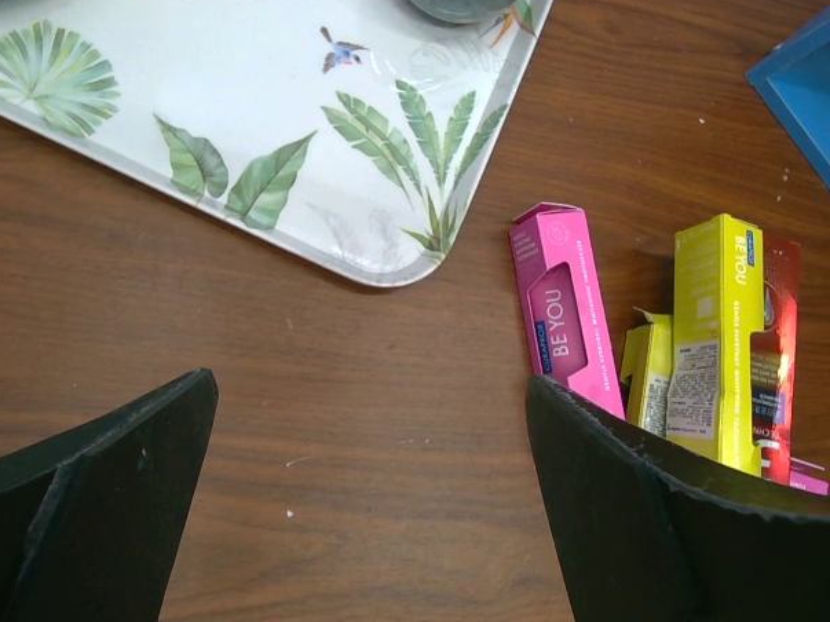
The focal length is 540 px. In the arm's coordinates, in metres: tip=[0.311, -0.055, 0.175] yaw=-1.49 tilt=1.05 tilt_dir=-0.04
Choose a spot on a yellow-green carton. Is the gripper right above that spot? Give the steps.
Yellow-green carton: at (717, 253)
Going straight down, the gripper lands at: (318, 392)
Error right in the picture ≈ 0.215 m
Error up in the picture ≈ 0.077 m
Picture right, in the arm's axes = (cos(yaw), sin(yaw)) = (cos(-1.49), sin(-1.49)) = (0.081, -0.997)
Picture up, in the arm's axes = (-sin(yaw), cos(yaw)) = (0.997, 0.081)
Move = error right · picture right + error up · picture up = 0.215 · (0.081, -0.997) + 0.077 · (0.997, 0.081) = (0.094, -0.208) m
Goal = tip + move = (0.311, -0.055) + (0.094, -0.208) = (0.405, -0.263) m
Length of the move = √(0.094² + (-0.208)²) = 0.228 m
Lined up (within 0.02 m)? 0.228 ≥ 0.02, so no
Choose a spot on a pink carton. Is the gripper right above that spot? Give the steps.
Pink carton: at (559, 291)
Going straight down, the gripper lands at: (318, 392)
Error right in the picture ≈ 0.137 m
Error up in the picture ≈ 0.060 m
Picture right, in the arm's axes = (cos(yaw), sin(yaw)) = (cos(-1.49), sin(-1.49)) = (0.081, -0.997)
Picture up, in the arm's axes = (-sin(yaw), cos(yaw)) = (0.997, 0.081)
Move = error right · picture right + error up · picture up = 0.137 · (0.081, -0.997) + 0.060 · (0.997, 0.081) = (0.071, -0.132) m
Goal = tip + move = (0.311, -0.055) + (0.071, -0.132) = (0.382, -0.187) m
Length of the move = √(0.071² + (-0.132)²) = 0.150 m
Lined up (within 0.02 m)? 0.150 ≥ 0.02, so no
